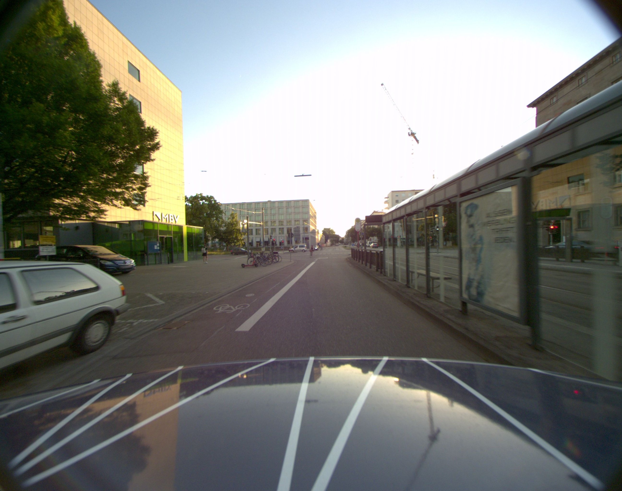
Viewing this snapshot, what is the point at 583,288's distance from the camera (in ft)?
24.2

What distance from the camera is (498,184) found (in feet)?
10.2

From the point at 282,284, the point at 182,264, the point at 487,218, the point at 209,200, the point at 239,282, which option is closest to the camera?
the point at 487,218

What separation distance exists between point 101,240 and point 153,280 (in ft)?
46.4

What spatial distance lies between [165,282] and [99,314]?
7344 mm

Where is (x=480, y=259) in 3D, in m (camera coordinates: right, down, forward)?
(2.66, 0.18, 3.46)

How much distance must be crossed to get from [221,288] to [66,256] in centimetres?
875

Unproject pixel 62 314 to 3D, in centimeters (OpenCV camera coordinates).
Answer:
(-337, 90, 294)

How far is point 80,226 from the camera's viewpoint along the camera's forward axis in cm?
1781

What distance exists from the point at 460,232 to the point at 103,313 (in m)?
6.15

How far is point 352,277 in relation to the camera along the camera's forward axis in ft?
35.4

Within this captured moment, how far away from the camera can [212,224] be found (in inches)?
2251

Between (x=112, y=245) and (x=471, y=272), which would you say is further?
(x=112, y=245)

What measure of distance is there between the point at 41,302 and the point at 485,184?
6790 mm

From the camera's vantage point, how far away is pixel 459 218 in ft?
13.0

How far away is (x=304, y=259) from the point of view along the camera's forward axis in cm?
2662

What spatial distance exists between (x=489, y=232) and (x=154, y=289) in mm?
10369

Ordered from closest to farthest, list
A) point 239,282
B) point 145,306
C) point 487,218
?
point 487,218 < point 145,306 < point 239,282

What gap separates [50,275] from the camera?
3.08 meters

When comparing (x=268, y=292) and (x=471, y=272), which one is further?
(x=268, y=292)

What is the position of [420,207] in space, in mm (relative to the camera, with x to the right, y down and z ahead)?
(2775, -1041, 5609)

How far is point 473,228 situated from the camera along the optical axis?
3.61m

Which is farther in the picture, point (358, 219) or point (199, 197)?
point (199, 197)
